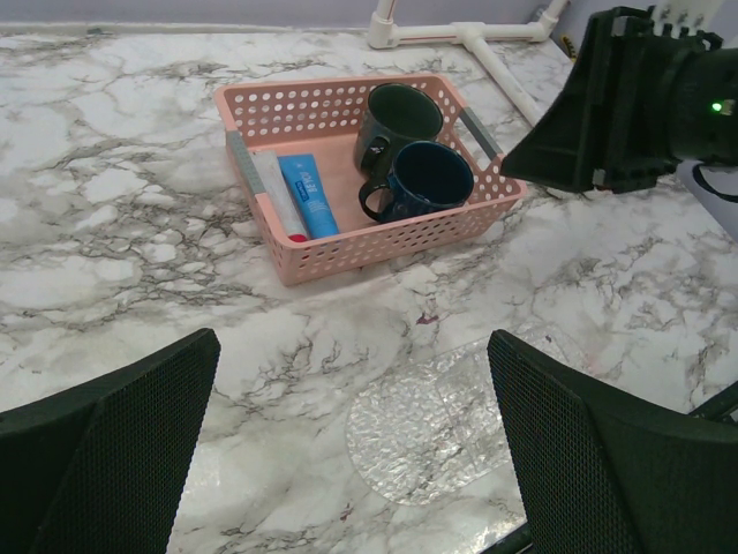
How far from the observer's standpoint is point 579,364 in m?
0.507

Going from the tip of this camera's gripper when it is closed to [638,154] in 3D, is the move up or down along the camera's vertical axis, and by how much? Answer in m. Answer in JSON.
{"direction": "up", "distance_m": 0.095}

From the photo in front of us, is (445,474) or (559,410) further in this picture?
(445,474)

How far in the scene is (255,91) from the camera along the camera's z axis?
472 mm

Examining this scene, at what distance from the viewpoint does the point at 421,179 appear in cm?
51.9

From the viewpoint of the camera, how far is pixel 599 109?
0.264 meters

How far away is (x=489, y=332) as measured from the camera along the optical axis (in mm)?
494

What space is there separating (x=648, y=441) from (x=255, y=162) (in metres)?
0.506

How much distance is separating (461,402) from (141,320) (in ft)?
1.009

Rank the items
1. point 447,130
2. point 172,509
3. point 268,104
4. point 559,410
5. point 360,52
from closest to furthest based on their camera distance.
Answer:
point 559,410
point 172,509
point 268,104
point 447,130
point 360,52

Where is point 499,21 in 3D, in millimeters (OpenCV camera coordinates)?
(246, -506, 867)

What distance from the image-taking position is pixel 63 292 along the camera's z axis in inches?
15.47

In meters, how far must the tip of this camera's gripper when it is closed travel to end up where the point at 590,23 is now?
0.233

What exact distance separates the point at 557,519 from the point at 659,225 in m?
0.722

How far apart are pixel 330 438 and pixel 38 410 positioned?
0.329m

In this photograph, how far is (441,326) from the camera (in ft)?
1.579

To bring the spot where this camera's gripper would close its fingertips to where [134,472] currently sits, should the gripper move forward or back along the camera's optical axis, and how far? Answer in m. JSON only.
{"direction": "back", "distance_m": 0.052}

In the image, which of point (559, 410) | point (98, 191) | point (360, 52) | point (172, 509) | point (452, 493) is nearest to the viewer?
point (559, 410)

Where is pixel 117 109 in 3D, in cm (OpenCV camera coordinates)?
(-29.4, -19.9, 51.3)

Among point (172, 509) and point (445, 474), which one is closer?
point (172, 509)

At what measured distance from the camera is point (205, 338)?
0.141m

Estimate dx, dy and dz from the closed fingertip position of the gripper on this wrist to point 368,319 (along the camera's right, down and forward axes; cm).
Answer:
(0.2, 1.8, 31.3)

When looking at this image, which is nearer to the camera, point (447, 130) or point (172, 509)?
point (172, 509)

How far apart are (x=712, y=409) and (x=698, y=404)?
0.018 m

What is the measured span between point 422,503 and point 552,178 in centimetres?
28.3

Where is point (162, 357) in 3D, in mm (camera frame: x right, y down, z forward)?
(-54, 19, 116)

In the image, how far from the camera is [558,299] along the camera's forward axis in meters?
0.548
